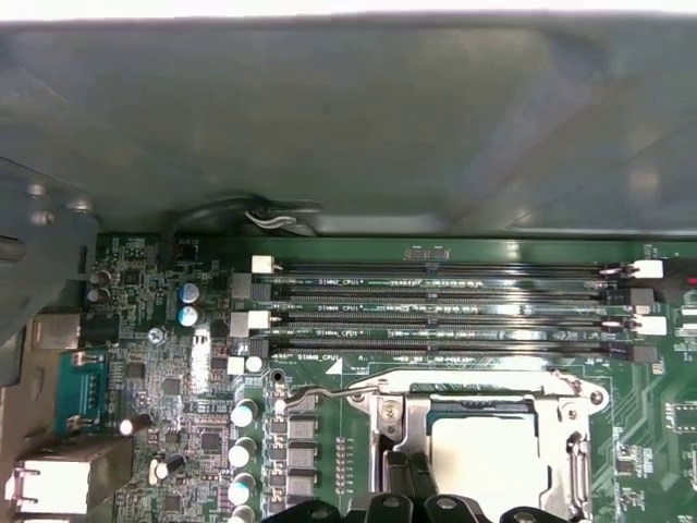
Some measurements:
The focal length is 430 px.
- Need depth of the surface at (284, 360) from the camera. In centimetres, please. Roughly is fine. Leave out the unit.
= 17
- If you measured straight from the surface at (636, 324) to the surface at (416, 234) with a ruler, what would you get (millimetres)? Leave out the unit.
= 87
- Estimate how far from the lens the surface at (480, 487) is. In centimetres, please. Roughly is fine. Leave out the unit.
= 16
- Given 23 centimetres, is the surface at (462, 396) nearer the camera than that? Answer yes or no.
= yes
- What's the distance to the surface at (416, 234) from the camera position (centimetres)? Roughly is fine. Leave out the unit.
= 17
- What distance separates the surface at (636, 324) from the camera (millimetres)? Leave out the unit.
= 157
